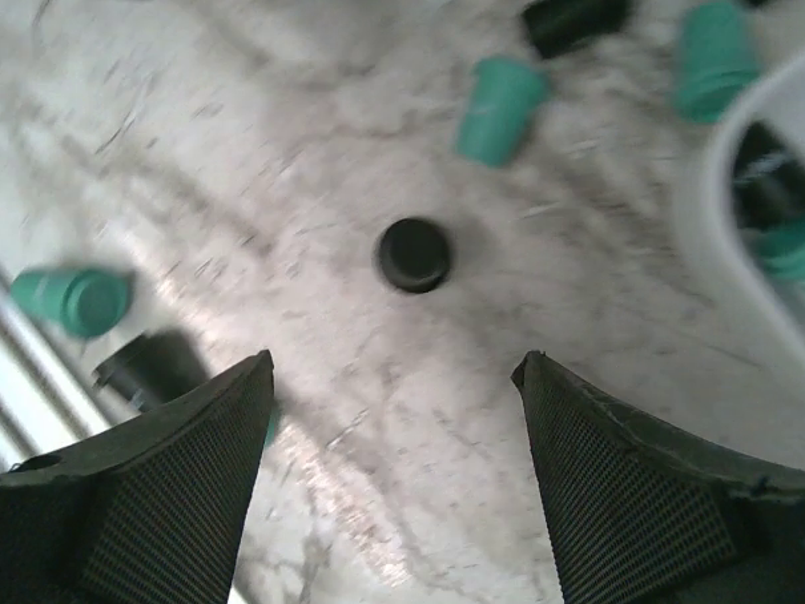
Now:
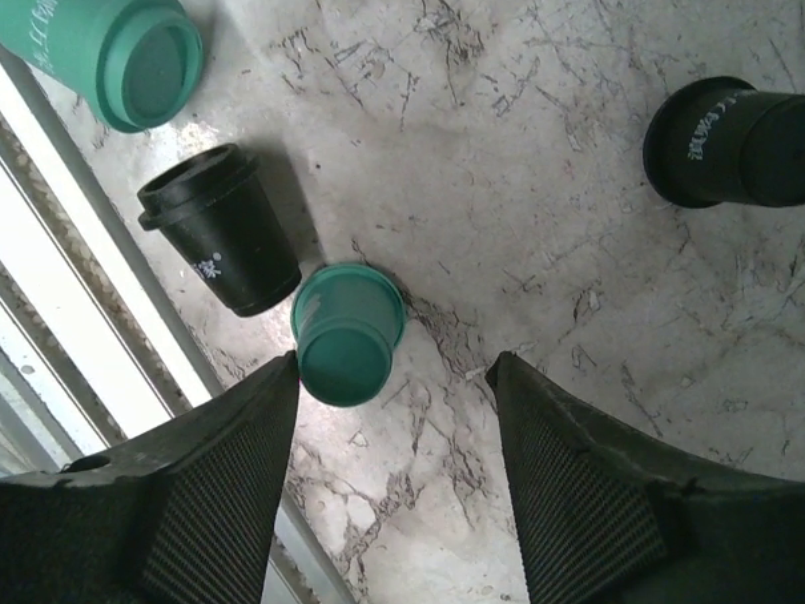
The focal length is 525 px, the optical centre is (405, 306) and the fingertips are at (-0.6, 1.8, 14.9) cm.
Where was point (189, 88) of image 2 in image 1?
[122, 310]
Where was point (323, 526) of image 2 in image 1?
[267, 599]
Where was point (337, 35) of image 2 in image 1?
[197, 260]
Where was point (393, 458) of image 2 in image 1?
[300, 525]
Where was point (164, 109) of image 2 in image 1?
[107, 321]
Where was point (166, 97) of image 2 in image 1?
[107, 315]
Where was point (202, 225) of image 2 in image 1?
[128, 374]
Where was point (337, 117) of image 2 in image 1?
[204, 302]
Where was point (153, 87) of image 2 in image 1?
[97, 311]
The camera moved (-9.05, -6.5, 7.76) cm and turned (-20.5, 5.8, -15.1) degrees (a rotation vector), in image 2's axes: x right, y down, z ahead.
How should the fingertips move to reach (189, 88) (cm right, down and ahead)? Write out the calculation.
In image 1: (122, 310)
Lens distortion: small
Without the rotation = (122, 310) rotated by (20.5, -5.8, 15.1) degrees = (55, 12)
Shift in x = 55 - 189 = -134 px
Pixels from centre = 55 - 405 = -350 px
Depth = (focal length * move right - pixels from centre * move ahead) / shift = (525 * (-9.05) - (-350) * 7.76) / (-134) = (-4751.25 - (-2716)) / (-134) = -2035.25 / (-134) = 15.2 cm
Right of the camera ≈ -6.3 cm
Down from the camera ≈ -6.4 cm
From the fingertips = (right, down, depth) - fingertips = (-6.3, -6.4, 15.2) - (-0.6, 1.8, 14.9) = (-5.7, -8.2, 0.3) cm
Between the fingers? no
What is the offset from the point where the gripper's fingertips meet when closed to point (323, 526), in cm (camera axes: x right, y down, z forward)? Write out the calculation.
In image 1: (267, 599)
Lens distortion: small
Without the rotation = (267, 599) rotated by (20.5, -5.8, 15.1) degrees = (183, 346)
Shift in y = 346 - 526 = -180 px
Pixels from centre = 346 - 306 = 40 px
Depth = (focal length * move down - pixels from centre * move ahead) / shift = (525 * (-6.5) - 40 * 7.76) / (-180) = (-3412.5 - 310.4) / (-180) = -3722.9 / (-180) = 20.7 cm
Right of the camera = (x - centre x) * depth / focal length = (323 - 405) * 20.7 / 525 = -3.2 cm
Down from the camera = (y - centre y) * depth / focal length = (526 - 306) * 20.7 / 525 = 8.7 cm
From the fingertips = (right, down, depth) - fingertips = (-3.2, 8.7, 20.7) - (-0.6, 1.8, 14.9) = (-2.6, 6.9, 5.8) cm
Between the fingers? no
